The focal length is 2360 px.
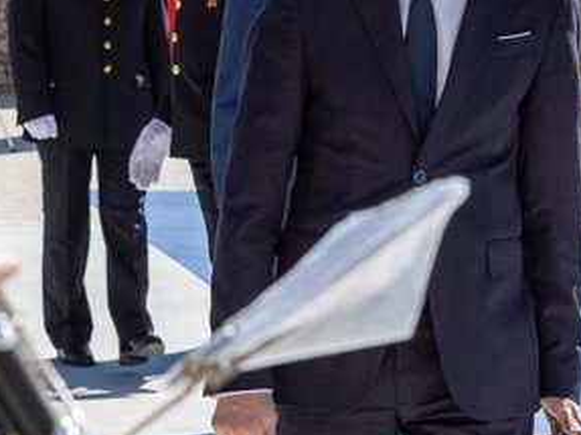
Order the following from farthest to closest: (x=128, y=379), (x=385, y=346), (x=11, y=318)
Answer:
(x=128, y=379), (x=385, y=346), (x=11, y=318)

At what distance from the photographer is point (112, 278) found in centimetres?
827

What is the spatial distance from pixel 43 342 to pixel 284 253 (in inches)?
183

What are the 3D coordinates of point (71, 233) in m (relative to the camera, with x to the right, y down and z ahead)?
(-0.77, 0.06, 8.31)

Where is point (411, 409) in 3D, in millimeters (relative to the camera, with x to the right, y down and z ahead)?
(204, 323, 3962)

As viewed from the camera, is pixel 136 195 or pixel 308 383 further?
pixel 136 195

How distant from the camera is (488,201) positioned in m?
3.97

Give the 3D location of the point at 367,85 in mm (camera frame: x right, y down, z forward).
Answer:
(129, -221, 3951)

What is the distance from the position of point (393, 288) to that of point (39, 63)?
669 centimetres

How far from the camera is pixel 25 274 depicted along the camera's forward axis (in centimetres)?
965

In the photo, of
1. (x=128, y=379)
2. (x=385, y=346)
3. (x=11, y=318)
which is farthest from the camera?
(x=128, y=379)

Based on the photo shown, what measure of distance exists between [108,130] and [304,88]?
4.33m

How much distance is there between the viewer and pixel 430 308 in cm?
394

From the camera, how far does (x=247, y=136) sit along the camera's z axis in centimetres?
398

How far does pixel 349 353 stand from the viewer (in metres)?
3.81

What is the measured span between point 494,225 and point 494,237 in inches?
0.8

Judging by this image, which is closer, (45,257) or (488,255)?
(488,255)

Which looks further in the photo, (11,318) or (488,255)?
(488,255)

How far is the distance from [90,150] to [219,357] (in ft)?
21.8

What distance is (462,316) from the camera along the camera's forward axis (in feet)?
12.9

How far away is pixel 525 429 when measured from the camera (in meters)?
4.02

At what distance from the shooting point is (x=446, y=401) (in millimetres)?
3955

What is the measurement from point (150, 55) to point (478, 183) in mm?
4577
